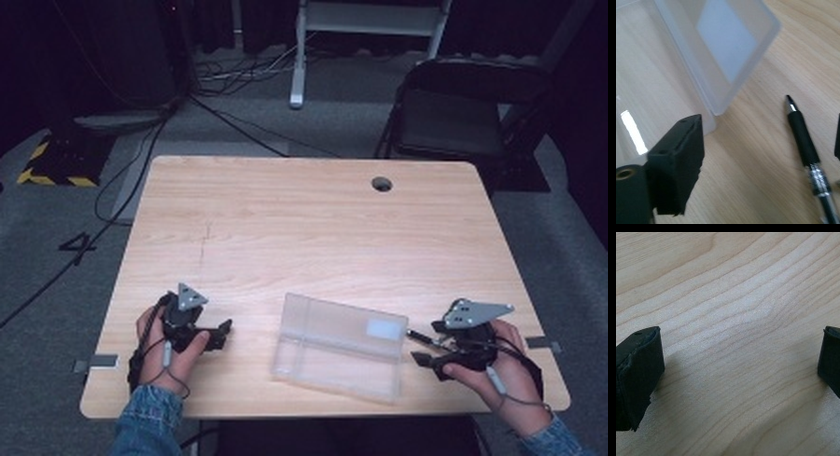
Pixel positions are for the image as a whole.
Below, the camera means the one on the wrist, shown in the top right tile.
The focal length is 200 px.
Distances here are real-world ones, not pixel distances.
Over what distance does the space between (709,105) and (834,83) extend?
102 millimetres

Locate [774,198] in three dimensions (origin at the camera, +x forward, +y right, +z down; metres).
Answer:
(0.128, 0.030, 0.056)

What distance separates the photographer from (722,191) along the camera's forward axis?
5.28 inches

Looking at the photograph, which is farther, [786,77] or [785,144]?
[786,77]

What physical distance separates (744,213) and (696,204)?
31 millimetres

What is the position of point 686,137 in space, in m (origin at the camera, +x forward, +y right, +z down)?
(0.079, -0.015, 0.010)

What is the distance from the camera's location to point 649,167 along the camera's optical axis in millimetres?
69

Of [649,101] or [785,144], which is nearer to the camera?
[785,144]

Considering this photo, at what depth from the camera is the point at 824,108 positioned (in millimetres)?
148

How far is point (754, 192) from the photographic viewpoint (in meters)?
0.131

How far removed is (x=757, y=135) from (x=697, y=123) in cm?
6.7

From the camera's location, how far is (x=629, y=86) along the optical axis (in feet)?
0.583

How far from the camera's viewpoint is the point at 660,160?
6.7cm

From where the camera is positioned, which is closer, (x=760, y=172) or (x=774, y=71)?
(x=760, y=172)

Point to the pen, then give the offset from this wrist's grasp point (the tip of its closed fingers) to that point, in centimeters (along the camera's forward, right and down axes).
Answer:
(808,154), offset (1.8, 3.1, 2.2)

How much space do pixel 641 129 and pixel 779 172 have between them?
106mm

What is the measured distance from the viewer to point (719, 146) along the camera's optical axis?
147 mm

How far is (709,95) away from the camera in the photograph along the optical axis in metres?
0.164
